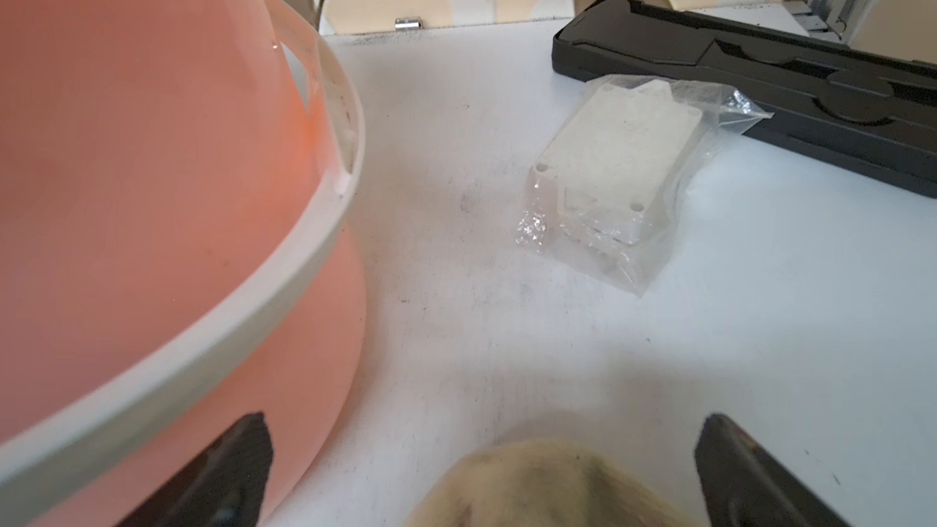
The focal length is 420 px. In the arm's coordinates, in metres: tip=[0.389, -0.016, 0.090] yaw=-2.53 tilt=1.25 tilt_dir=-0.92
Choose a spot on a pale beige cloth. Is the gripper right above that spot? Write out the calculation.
Pale beige cloth: pixel (534, 513)
Spot straight below the gripper: (493, 499)
Error right in the image ≈ 0.012 m
Error up in the image ≈ -0.004 m
Image right, in the arm's axes = (cos(yaw), sin(yaw)) = (cos(-2.53), sin(-2.53)) = (-0.819, -0.574)
Image up, in the arm's axes = (-sin(yaw), cos(yaw)) = (0.574, -0.819)
Move = error right × image right + error up × image up = 0.012 × (-0.819, -0.574) + (-0.004) × (0.574, -0.819) = (-0.012, -0.004) m
New position = tip + move = (0.389, -0.016) + (-0.012, -0.004) = (0.377, -0.020) m
Length of the move = √((-0.012)² + (-0.004)²) = 0.013 m
Lined up (within 0.02 m)? 0.013 < 0.02, so yes
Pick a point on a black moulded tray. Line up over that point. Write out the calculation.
Black moulded tray: pixel (886, 118)
Spot straight below the gripper: (493, 499)
Error right in the image ≈ 0.226 m
Error up in the image ≈ 0.172 m
Image right, in the arm's axes = (cos(yaw), sin(yaw)) = (cos(-2.53), sin(-2.53)) = (-0.819, -0.574)
Image up, in the arm's axes = (-sin(yaw), cos(yaw)) = (0.574, -0.819)
Move = error right × image right + error up × image up = 0.226 × (-0.819, -0.574) + 0.172 × (0.574, -0.819) = (-0.086, -0.271) m
New position = tip + move = (0.389, -0.016) + (-0.086, -0.271) = (0.303, -0.287) m
Length of the move = √((-0.086)² + (-0.271)²) = 0.284 m
Already lined up (within 0.02 m)? 0.284 ≥ 0.02, so no
